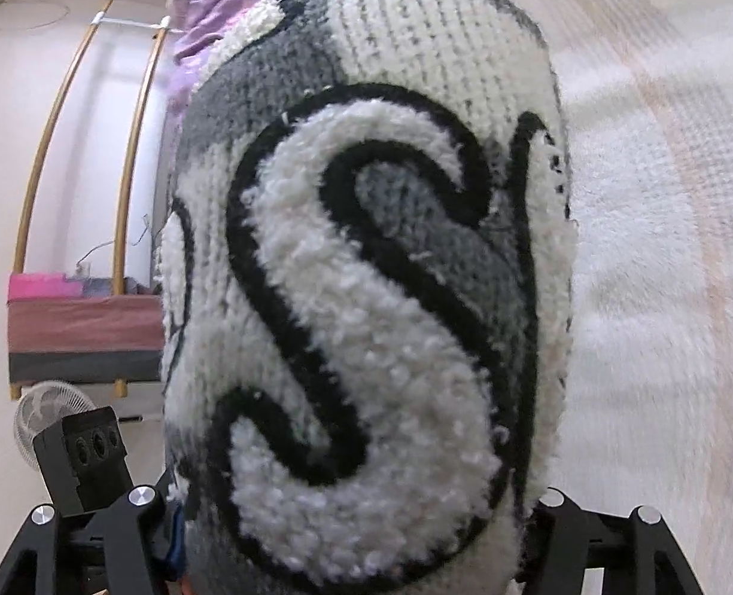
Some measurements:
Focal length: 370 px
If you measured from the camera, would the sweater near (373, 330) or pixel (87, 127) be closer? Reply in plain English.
Going with the sweater near (373, 330).
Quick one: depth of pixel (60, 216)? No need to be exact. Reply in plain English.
About 134 cm.
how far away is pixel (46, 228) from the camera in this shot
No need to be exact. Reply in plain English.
About 128 cm from the camera.
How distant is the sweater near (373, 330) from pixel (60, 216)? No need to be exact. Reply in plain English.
Around 203 cm, point to point.
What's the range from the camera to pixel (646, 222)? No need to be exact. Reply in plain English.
About 19 cm.
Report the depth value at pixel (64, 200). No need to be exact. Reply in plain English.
Its depth is about 136 cm.
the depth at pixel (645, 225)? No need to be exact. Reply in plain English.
19 cm, roughly.
